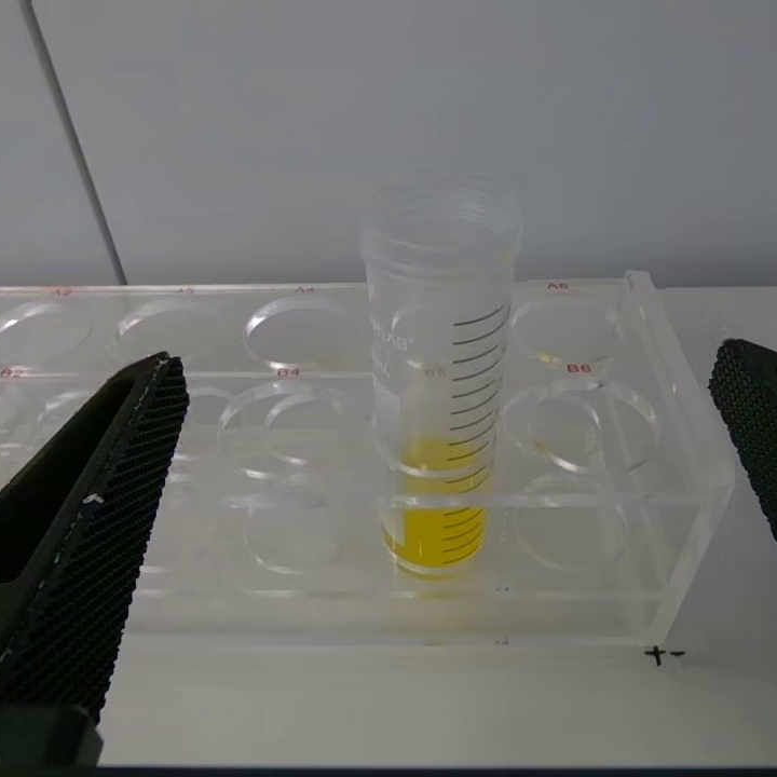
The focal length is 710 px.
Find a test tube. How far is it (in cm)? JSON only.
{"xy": [445, 284], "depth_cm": 12.4}
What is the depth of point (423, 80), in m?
0.277
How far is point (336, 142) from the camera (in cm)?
29.4
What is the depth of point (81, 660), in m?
0.083
